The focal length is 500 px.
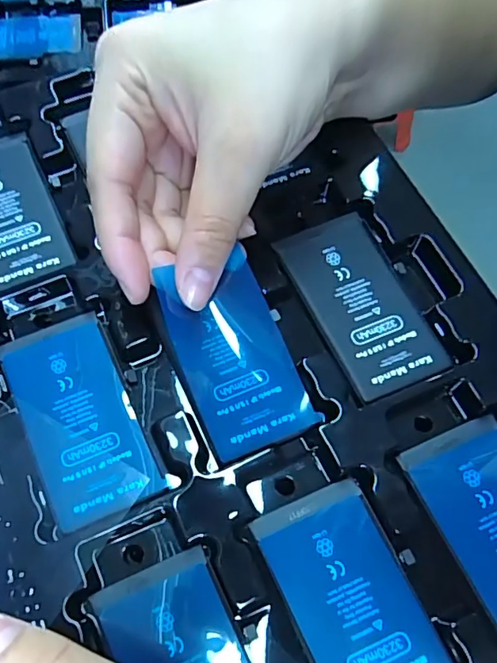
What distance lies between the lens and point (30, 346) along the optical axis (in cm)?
20.8

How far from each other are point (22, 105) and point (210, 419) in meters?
0.182

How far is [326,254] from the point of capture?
9.41 inches

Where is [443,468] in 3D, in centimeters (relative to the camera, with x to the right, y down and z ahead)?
(7.5, 5.4, 19.3)

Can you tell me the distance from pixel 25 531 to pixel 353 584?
12.0cm

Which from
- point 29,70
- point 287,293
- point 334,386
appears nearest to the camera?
point 334,386

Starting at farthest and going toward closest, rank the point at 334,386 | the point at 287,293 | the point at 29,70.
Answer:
the point at 29,70 → the point at 287,293 → the point at 334,386

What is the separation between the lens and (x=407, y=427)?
0.208 meters

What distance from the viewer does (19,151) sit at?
258mm

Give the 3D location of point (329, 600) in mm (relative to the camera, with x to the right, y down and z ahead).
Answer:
(29, 95, 166)

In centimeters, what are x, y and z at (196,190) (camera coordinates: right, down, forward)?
(-1.9, -4.7, 18.9)

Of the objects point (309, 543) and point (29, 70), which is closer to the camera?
point (309, 543)

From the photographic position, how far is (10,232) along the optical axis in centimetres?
23.5

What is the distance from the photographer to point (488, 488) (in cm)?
19.0

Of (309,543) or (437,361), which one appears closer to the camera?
(309,543)

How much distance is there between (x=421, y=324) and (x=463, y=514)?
0.080m

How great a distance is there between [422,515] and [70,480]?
133mm

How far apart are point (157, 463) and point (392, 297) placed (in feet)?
0.405

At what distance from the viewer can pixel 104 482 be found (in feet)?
0.596

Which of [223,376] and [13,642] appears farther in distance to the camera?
[223,376]

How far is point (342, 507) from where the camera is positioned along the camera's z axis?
0.601 ft

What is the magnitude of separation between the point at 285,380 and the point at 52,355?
0.317ft

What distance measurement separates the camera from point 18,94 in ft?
0.870
